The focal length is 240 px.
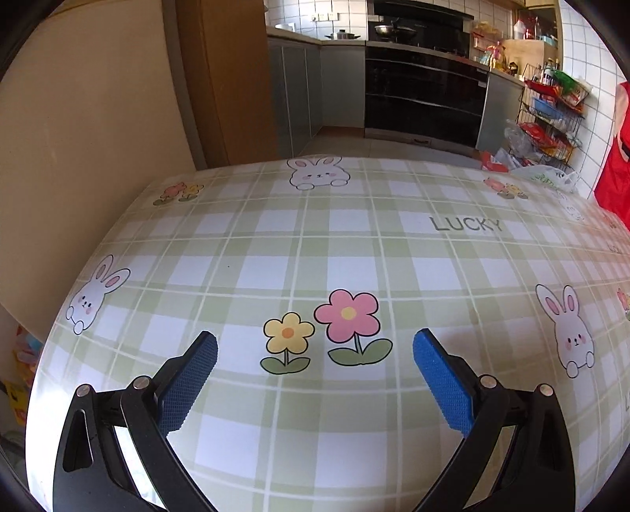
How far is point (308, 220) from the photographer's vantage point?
0.705ft

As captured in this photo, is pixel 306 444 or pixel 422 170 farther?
pixel 422 170

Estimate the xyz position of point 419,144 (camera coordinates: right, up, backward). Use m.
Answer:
(0.816, 0.900, -1.583)

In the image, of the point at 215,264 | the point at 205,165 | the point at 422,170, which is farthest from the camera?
the point at 205,165

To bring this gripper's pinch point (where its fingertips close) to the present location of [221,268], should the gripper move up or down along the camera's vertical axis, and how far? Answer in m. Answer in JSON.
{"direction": "up", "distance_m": 0.030}

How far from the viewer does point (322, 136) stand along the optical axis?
5.358 ft

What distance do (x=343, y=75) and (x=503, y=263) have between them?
5.749ft

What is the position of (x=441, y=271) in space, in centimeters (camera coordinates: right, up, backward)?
(9.8, -0.7, -16.6)

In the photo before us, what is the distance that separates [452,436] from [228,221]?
9.62 inches

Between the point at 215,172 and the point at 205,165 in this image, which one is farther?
the point at 205,165

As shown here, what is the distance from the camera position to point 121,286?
0.567ft

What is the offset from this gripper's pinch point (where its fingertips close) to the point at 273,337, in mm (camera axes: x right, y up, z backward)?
(-24, -11, -10)

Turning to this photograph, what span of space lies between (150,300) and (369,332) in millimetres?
168

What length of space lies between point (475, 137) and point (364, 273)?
1959 millimetres

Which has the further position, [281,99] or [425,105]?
[425,105]

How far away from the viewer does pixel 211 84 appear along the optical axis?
0.363 metres

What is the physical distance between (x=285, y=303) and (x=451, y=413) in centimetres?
11.9

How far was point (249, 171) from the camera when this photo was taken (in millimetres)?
296

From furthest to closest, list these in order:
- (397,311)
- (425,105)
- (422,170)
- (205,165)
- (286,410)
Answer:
(425,105)
(205,165)
(422,170)
(397,311)
(286,410)

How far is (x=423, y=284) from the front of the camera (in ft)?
0.523

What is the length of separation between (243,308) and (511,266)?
0.227 m

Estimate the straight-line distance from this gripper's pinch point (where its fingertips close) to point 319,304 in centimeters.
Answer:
2.6

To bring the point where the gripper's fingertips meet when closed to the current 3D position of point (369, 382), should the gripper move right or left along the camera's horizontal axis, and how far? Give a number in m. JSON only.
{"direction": "right", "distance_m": 0.031}

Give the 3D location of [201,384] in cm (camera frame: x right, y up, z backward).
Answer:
(-4.8, -5.2, -8.6)

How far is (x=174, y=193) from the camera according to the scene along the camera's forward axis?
0.916ft

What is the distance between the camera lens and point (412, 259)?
0.177 metres

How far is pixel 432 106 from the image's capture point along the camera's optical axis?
4.349 ft
